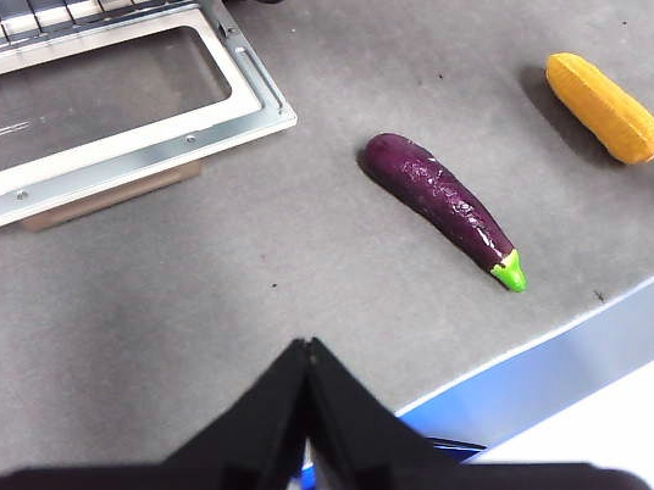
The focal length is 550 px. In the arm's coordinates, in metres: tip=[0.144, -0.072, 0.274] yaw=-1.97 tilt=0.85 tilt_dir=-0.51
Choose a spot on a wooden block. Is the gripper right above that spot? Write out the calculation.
Wooden block: at (75, 210)
Spot straight below the gripper: (256, 481)
Error right in the image: about -0.144 m
Error up in the image: about 0.186 m
Image right, in the arm's axes = (cos(yaw), sin(yaw)) = (cos(-1.97), sin(-1.97)) = (-0.389, -0.921)
Image up, in the arm's axes = (-sin(yaw), cos(yaw)) = (0.921, -0.389)
Move = error right * image right + error up * image up = -0.144 * (-0.389, -0.921) + 0.186 * (0.921, -0.389) = (0.227, 0.060) m
New position = tip + move = (0.144, -0.072) + (0.227, 0.060) = (0.371, -0.012) m
Length of the move = sqrt(0.227^2 + 0.060^2) = 0.235 m
Lined up (within 0.02 m)? 0.235 >= 0.02, so no
